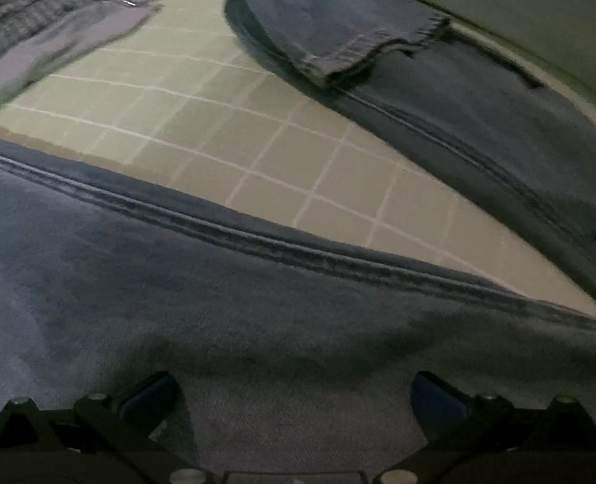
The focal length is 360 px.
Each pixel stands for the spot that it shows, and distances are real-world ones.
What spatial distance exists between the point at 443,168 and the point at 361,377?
13.8 cm

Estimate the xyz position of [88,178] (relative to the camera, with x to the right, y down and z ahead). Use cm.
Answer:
(-12.6, -4.3, 19.0)

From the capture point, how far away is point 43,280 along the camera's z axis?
0.16m

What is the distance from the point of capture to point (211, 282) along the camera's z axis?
16.3 cm

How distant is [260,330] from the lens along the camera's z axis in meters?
0.15

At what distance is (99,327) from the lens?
5.87 inches

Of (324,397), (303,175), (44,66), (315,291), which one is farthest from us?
(44,66)

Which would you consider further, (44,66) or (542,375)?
(44,66)

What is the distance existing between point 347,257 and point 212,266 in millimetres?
63

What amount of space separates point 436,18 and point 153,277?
0.34 meters

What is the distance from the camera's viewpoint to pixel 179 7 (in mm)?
329

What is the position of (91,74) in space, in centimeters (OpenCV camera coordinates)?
(-18.3, -16.0, 26.5)

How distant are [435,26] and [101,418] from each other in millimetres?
383

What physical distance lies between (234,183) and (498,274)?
15.8 cm

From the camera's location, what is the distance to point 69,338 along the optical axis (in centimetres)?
14.5

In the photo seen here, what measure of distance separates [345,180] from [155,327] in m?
0.13

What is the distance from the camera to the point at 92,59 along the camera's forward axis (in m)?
0.28

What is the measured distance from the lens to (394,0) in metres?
0.30

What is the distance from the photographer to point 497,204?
0.639ft

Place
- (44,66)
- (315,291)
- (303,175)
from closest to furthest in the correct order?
(315,291) < (303,175) < (44,66)

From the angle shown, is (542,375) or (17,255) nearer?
(542,375)

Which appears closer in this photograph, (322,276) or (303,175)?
(322,276)

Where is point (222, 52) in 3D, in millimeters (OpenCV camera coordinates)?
(-62, -163, 272)
